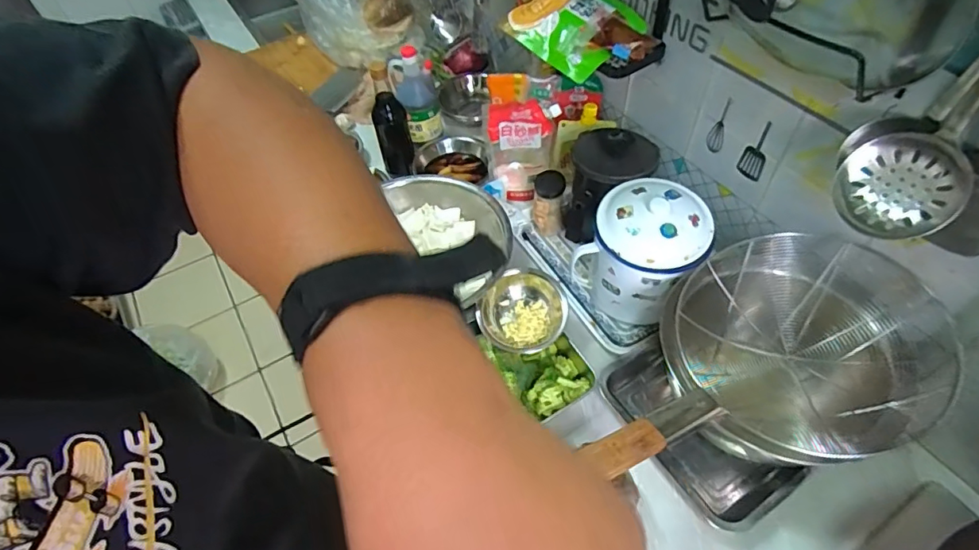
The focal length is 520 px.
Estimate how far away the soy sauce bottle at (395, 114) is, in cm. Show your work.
Edge pixels: (376, 64), (403, 177)
True span ≈ 23.3 cm
Apparent span = √((403 - 376)² + (177 - 64)²) = 116 px
Depth = focal length × true span / apparent span = 520 × 23.3 / 116 = 104.4 cm
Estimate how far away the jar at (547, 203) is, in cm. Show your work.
Edge pixels: (551, 169), (546, 236)
True span ≈ 12.1 cm
Apparent span = √((551 - 546)² + (236 - 169)²) = 67 px
Depth = focal length × true span / apparent span = 520 × 12.1 / 67 = 93.9 cm
